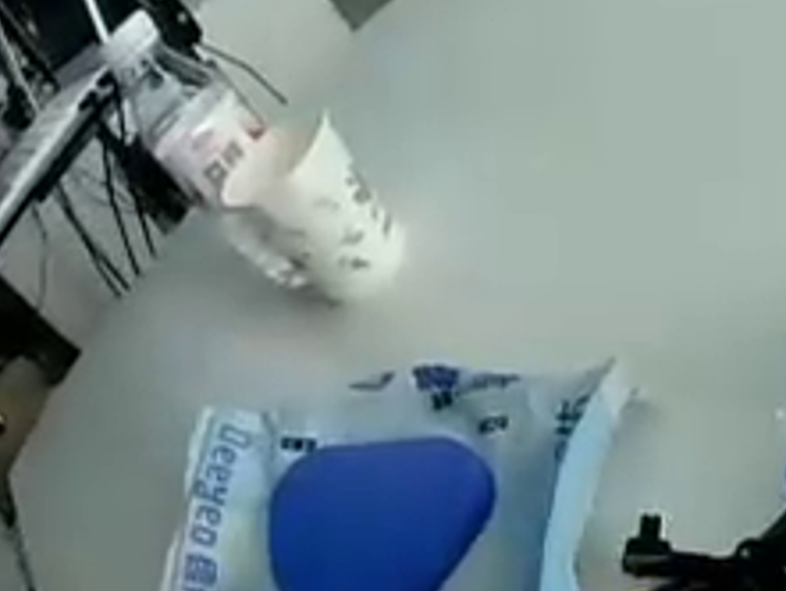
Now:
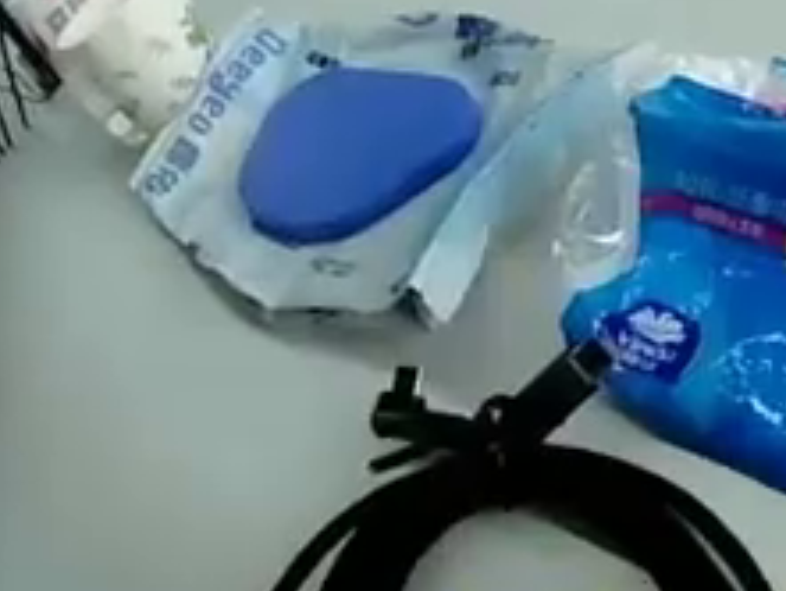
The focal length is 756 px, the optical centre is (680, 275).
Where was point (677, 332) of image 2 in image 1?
out of view
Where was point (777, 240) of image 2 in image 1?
out of view
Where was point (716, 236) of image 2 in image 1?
out of view
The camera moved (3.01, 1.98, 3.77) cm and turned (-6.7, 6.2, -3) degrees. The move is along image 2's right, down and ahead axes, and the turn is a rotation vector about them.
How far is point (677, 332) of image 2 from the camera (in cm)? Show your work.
Same point in image 1: out of view, so can't triangulate
Depth by eye: about 15.7 cm
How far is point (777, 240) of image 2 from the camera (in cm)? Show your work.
Same point in image 1: out of view, so can't triangulate
Depth by eye: about 16.1 cm
